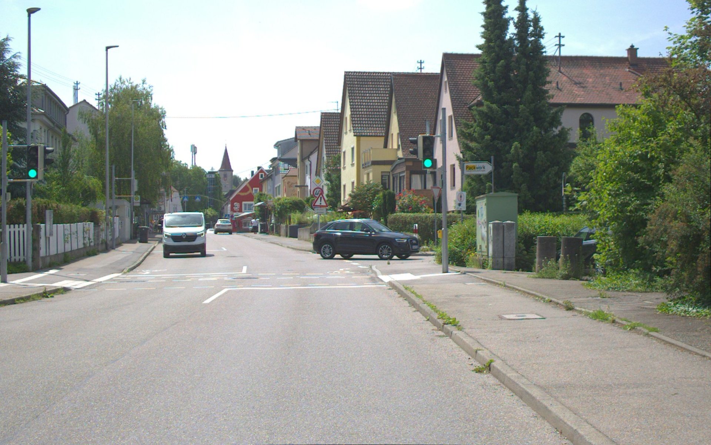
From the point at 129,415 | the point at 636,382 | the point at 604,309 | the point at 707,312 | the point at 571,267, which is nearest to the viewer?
the point at 129,415

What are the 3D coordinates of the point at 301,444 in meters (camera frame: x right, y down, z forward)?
(-0.34, 1.48, 8.38)

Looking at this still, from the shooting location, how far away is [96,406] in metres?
10.2

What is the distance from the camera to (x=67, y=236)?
142 ft

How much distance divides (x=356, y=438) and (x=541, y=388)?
7.47 ft

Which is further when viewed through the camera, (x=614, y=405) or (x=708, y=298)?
(x=708, y=298)

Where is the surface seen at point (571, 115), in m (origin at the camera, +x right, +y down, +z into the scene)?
(9.86, -4.61, 57.29)

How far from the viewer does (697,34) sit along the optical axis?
26107mm

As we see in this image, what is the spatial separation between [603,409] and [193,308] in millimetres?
13972

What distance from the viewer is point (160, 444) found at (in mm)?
8403

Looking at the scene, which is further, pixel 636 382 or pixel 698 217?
pixel 698 217

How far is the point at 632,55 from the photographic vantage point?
75206 millimetres

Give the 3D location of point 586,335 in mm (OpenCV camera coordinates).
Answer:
(2663, 1323, 14457)

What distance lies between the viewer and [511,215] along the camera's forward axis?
36564mm

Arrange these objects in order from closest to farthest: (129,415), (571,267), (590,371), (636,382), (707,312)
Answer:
1. (129,415)
2. (636,382)
3. (590,371)
4. (707,312)
5. (571,267)

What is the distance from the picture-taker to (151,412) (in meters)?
9.77

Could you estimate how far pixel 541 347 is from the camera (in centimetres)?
1334

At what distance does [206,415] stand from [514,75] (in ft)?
166

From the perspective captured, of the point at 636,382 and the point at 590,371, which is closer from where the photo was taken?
the point at 636,382

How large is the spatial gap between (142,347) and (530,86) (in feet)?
149

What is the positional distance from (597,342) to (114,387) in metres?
5.28

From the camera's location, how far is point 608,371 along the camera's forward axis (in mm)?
11215

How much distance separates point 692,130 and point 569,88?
5039cm
